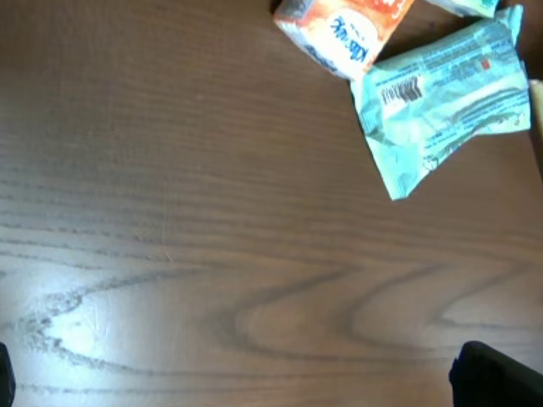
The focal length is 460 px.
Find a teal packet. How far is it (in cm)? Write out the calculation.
Position in the image: (443, 93)
Endpoints: (366, 140), (525, 73)
Apparent span = sqrt((525 - 366)^2 + (140 - 73)^2) = 173 px
True span: about 10.3 cm
Depth = focal length * true span / apparent span = 460 * 10.3 / 173 = 27.4 cm
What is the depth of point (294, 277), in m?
0.303
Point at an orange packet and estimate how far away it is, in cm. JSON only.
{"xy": [342, 9], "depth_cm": 21.9}
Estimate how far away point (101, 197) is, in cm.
23.5
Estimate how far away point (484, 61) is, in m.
0.266
